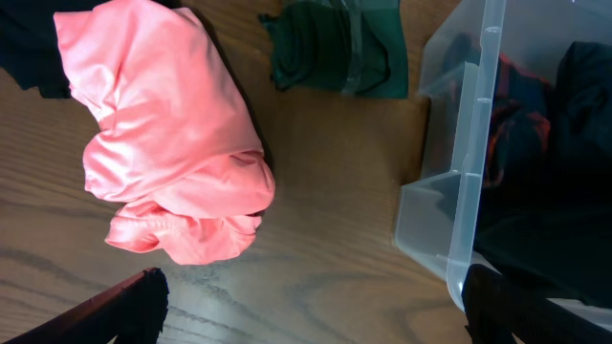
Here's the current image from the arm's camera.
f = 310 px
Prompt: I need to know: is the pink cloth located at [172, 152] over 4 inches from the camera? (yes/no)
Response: yes

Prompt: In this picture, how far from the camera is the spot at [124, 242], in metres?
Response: 0.248

